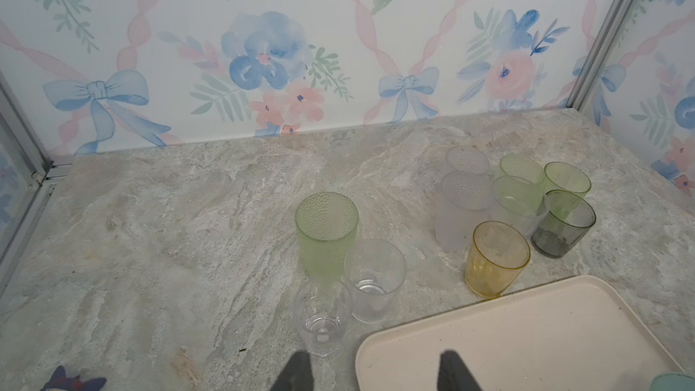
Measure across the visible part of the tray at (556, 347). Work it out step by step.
True size ≈ 37.3 cm
Opposite edges: (356, 373), (662, 373)
Size in the image = 662 - 356 = 306 px
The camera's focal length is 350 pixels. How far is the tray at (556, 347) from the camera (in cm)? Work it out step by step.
Distance from the camera = focal length × true size / size in the image = 350 × 37.3 / 306 = 42.7 cm
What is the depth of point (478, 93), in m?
0.858
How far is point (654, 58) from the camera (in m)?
0.783
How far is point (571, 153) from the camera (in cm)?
77.0
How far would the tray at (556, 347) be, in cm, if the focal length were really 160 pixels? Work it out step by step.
Distance from the camera = focal length × true size / size in the image = 160 × 37.3 / 306 = 19.5 cm
